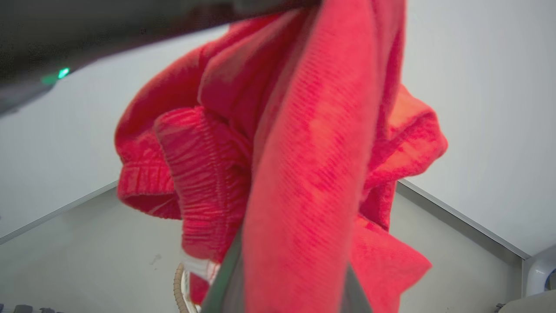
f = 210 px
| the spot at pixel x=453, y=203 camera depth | 58.8 cm. |
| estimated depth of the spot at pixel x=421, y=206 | 66.1 cm. |
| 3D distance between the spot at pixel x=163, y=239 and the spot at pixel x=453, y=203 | 79.2 cm. |
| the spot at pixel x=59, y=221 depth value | 54.9 cm. |
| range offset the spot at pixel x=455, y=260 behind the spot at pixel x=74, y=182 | 8.2 cm. |
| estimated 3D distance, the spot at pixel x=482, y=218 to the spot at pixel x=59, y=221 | 113.2 cm. |
